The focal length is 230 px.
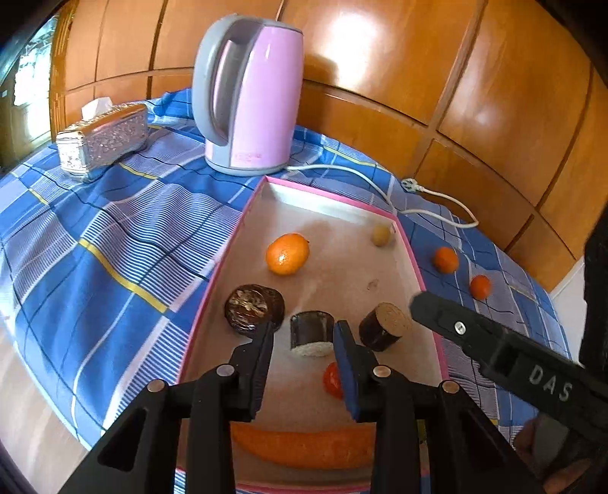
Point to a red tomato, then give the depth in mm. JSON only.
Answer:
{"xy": [332, 380], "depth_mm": 144}

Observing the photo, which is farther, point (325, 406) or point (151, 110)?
point (151, 110)

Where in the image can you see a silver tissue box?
[102, 140]

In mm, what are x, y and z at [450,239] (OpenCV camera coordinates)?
(290, -50, 386)

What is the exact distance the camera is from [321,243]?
0.259 metres

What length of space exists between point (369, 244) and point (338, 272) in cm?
7.6

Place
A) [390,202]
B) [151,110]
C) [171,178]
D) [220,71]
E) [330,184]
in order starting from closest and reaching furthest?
1. [220,71]
2. [171,178]
3. [330,184]
4. [390,202]
5. [151,110]

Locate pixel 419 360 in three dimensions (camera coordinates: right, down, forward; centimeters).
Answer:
(10.8, 8.8, 18.2)

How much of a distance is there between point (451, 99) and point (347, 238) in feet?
1.342

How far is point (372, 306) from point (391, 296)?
0.106ft

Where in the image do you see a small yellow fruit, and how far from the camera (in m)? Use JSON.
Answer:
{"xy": [381, 236], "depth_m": 0.277}

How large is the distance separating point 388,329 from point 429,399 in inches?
4.16

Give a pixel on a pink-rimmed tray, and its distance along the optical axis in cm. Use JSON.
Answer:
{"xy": [243, 231], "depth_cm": 21.9}

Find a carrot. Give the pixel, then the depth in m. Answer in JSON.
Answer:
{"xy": [304, 445], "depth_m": 0.100}

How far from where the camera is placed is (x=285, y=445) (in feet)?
0.327

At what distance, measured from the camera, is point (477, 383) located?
181mm

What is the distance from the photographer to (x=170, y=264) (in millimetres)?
185

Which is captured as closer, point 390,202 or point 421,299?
point 421,299

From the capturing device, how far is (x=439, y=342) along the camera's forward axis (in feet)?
0.560

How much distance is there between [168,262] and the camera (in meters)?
0.185

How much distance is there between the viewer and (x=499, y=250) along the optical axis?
0.446m

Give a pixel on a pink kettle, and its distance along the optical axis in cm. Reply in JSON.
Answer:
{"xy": [247, 95], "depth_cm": 23.6}

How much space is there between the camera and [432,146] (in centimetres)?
40.7
